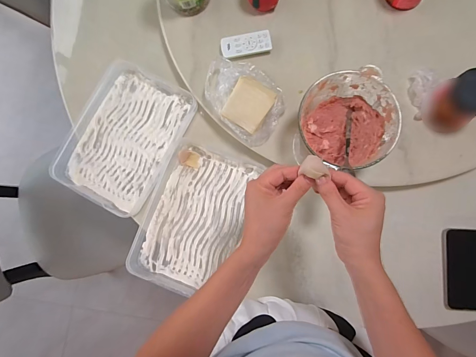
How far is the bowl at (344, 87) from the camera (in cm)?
53.6
